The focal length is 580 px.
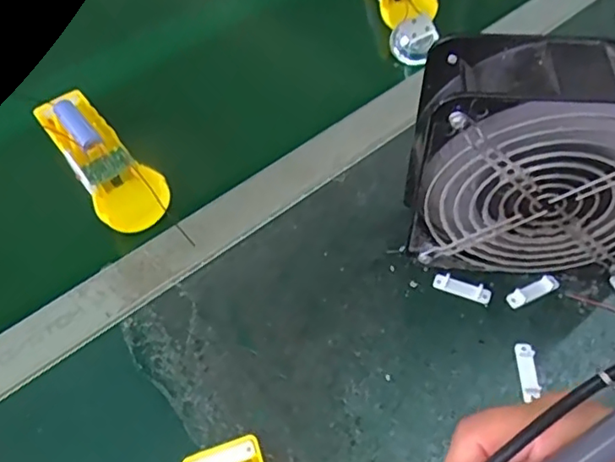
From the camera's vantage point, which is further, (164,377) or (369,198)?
(369,198)

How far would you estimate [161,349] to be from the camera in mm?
369

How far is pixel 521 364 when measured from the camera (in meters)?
0.36

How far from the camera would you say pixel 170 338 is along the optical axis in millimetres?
373

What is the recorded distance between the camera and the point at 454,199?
337 millimetres

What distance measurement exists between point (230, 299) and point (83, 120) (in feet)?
0.66

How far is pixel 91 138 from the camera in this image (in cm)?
44.8

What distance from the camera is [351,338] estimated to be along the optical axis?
371mm

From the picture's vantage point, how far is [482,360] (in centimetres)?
36.0

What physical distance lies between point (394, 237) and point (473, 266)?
0.06m

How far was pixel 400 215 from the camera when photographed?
0.42 m

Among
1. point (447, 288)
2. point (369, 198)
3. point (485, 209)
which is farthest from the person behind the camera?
point (369, 198)

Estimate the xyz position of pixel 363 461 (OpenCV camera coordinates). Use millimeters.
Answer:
(31, 129, 326)

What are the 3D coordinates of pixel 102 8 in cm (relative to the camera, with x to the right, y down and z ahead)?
(-61.4, -66.5, 174.8)

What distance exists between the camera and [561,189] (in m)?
0.32

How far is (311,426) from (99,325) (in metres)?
0.15

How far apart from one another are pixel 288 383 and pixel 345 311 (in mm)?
60

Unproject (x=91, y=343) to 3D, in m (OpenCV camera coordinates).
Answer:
(-0.138, 0.072, 0.373)

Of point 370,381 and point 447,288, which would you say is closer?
point 370,381

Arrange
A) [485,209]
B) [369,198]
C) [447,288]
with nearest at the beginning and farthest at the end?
[485,209], [447,288], [369,198]

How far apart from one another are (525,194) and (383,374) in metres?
0.14

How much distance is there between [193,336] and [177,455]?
0.07m

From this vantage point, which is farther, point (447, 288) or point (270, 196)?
point (270, 196)
